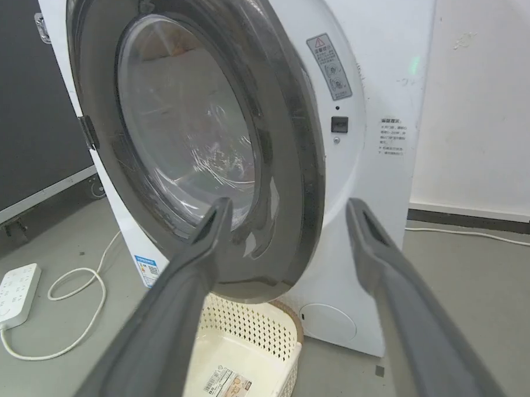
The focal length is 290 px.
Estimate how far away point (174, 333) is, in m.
0.065
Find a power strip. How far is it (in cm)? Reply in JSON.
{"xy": [6, 316], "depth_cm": 71.2}
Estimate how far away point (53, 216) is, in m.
1.234
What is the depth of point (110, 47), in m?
0.423
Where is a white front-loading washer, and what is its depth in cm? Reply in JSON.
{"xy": [250, 80], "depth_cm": 25.0}
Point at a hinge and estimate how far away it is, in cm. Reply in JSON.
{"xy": [89, 133], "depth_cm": 50.3}
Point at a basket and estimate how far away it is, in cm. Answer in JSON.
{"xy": [243, 369], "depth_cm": 57.9}
